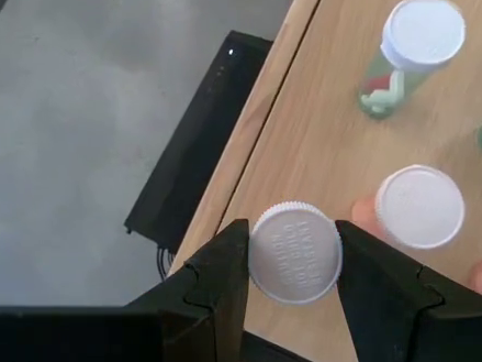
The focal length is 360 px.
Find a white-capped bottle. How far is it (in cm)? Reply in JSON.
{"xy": [294, 252], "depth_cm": 9.6}
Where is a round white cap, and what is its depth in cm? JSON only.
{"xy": [259, 264], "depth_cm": 9.6}
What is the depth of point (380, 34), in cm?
18.0
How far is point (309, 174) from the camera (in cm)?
17.1
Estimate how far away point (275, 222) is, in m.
0.097
